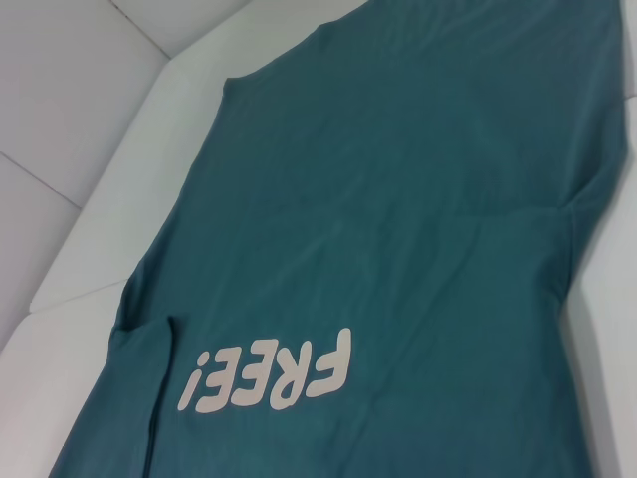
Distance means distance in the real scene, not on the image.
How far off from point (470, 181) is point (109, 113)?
884mm

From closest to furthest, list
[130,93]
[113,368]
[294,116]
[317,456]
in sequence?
[317,456]
[113,368]
[294,116]
[130,93]

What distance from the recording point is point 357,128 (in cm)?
56.7

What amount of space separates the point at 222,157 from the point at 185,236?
0.12 meters

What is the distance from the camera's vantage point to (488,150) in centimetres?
42.5

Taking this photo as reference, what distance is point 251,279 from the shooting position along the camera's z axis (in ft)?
1.75

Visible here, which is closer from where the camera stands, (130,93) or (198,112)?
(198,112)

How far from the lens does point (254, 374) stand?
1.482ft

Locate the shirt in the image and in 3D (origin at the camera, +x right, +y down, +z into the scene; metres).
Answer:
(398, 178), at (0.058, -0.050, 0.476)

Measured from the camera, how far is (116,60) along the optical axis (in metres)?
1.16

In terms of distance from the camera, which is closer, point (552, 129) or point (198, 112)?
point (552, 129)

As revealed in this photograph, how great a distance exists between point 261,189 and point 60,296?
39.7 centimetres

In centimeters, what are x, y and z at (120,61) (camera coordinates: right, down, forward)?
(-39.0, -34.6, 116.5)

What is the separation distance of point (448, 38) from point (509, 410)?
37.0cm

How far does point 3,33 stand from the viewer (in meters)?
1.01

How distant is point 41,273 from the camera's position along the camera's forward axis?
0.96 meters

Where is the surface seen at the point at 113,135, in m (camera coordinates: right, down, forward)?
(-0.388, -0.195, 1.118)

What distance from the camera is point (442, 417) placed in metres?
0.32
